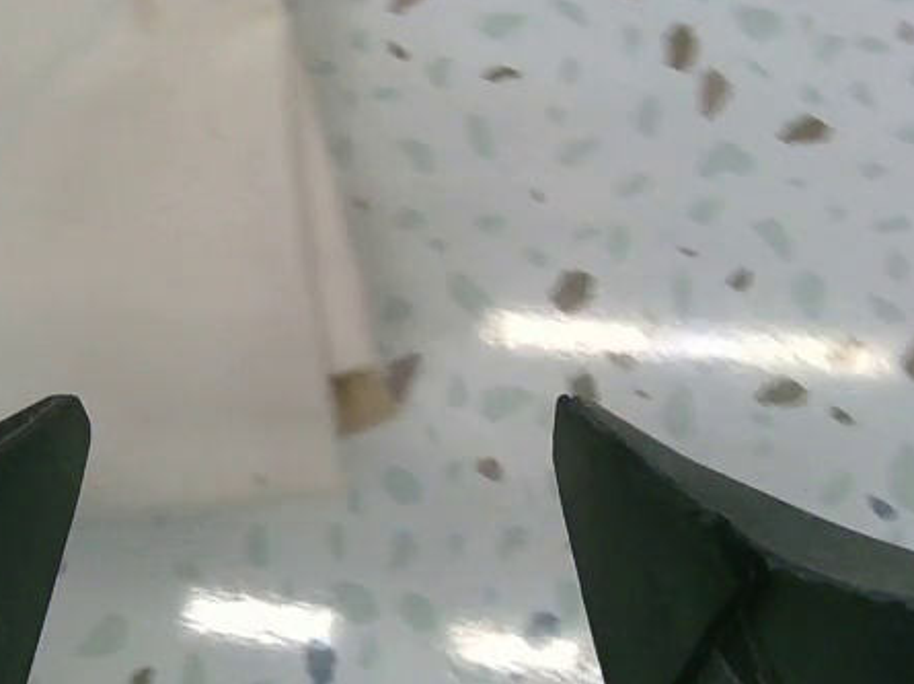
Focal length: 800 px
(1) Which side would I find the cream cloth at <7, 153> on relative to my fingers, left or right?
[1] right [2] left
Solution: 2
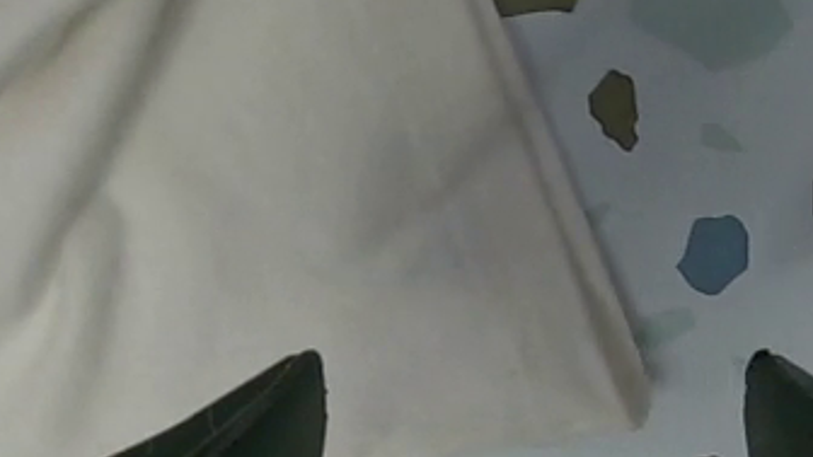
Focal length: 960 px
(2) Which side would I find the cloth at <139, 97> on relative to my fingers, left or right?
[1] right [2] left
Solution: 2
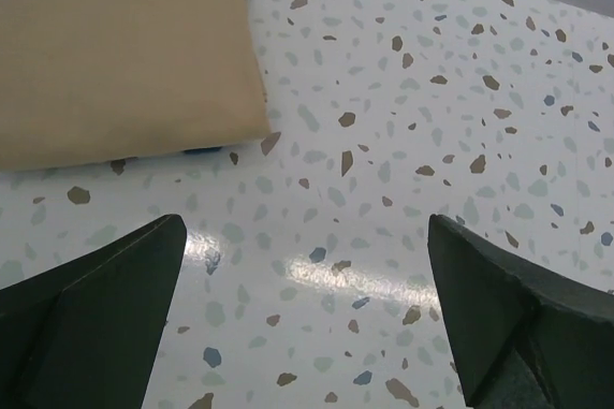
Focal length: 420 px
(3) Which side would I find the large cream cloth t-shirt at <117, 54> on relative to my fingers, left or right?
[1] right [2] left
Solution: 2
